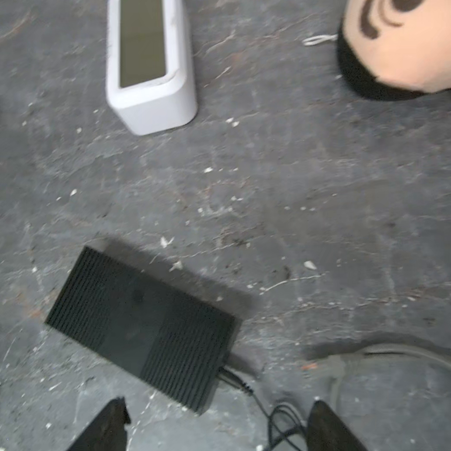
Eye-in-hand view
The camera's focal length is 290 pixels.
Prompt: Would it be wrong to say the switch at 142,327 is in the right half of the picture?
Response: Yes

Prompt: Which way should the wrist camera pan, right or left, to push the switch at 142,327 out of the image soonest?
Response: Right

